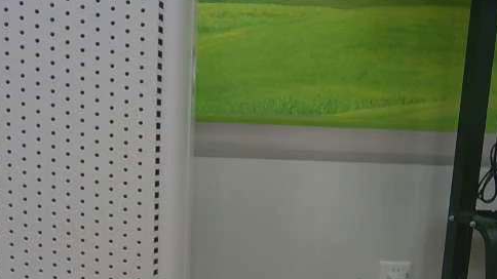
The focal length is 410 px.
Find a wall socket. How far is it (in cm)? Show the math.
Pixel: (394, 272)
Edge pixels: (380, 275), (411, 275)
Size in the image = 411 − 380 = 31 px
True size ≈ 8.2 cm
Depth = focal length × true size / size in the image = 410 × 8.2 / 31 = 108.5 cm
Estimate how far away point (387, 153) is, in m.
1.030
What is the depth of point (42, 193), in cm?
48.1
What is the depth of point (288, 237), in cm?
104.8
